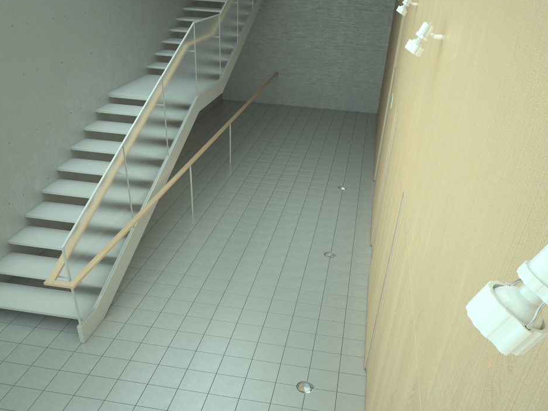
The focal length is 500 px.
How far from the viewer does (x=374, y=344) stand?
491 centimetres

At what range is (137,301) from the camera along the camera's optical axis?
6.30m

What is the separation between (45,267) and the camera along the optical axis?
20.8 ft

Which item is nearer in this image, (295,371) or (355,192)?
(295,371)

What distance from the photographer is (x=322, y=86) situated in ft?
53.5

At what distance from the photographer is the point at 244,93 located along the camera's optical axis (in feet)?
55.0

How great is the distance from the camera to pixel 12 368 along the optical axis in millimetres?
4989

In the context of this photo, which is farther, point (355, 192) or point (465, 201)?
point (355, 192)

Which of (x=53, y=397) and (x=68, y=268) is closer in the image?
(x=53, y=397)

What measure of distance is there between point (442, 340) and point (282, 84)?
1514 cm

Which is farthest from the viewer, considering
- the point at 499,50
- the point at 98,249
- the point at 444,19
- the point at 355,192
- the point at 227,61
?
the point at 227,61

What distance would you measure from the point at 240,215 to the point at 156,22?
15.6ft

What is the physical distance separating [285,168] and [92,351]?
22.3 feet

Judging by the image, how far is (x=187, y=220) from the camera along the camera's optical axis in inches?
340

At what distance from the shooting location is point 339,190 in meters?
10.3

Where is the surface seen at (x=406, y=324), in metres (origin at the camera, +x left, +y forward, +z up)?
(-0.77, 2.82, -0.66)

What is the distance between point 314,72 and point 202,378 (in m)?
12.6

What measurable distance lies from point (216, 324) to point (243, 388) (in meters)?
1.19

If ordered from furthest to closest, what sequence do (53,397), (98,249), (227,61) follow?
(227,61), (98,249), (53,397)

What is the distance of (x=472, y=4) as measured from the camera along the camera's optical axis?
2.70 meters

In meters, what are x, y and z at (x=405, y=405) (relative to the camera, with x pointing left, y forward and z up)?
(-0.66, 2.33, -0.96)

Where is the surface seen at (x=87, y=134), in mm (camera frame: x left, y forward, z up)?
(2977, 8683, 1071)

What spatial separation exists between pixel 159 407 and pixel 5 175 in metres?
3.79
